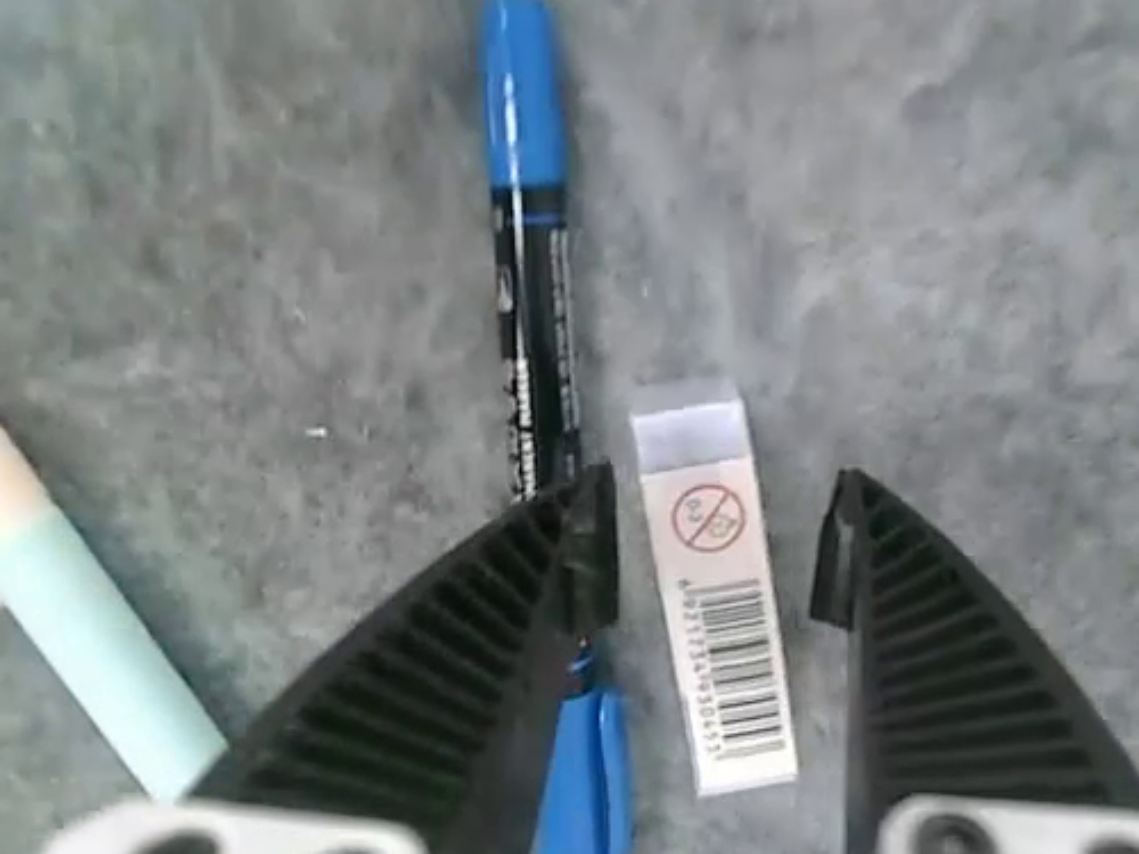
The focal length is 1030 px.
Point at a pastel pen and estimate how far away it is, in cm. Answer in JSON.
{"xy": [69, 622], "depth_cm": 14.9}
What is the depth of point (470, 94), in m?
0.14
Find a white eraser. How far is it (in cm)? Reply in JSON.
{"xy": [711, 636], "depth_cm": 15.5}
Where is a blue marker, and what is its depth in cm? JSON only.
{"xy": [527, 247], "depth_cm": 14.1}
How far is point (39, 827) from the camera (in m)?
0.16
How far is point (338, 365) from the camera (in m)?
0.15
